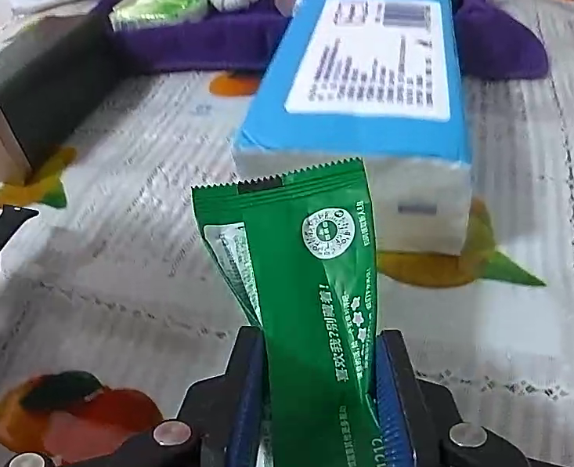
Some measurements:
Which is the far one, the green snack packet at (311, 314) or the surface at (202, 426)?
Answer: The green snack packet at (311, 314)
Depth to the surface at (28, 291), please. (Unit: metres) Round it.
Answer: Around 0.22 metres
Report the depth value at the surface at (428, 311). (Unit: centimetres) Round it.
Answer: Around 18 centimetres
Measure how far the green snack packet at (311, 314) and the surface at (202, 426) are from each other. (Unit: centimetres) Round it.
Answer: Around 5 centimetres
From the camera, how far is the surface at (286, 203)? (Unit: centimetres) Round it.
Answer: Around 14 centimetres
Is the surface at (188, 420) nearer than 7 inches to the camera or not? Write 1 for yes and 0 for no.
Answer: 1
